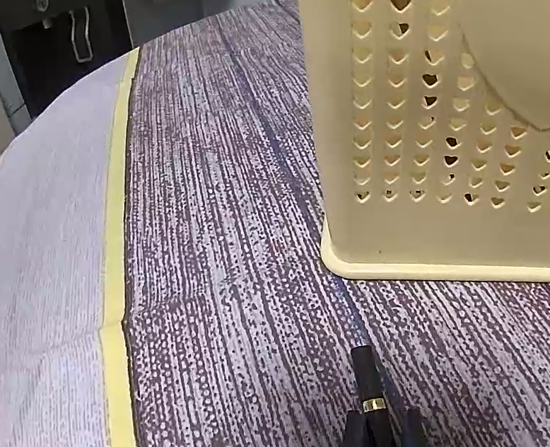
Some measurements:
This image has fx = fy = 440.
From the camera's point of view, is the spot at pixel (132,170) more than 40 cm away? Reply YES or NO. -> NO
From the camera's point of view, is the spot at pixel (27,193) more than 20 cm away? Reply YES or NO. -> YES
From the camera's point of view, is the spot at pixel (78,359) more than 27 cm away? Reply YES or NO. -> NO
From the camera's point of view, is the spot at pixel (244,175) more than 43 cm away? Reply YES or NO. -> NO
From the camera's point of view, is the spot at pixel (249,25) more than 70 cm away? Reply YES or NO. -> NO
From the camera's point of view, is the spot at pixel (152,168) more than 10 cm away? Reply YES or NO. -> YES
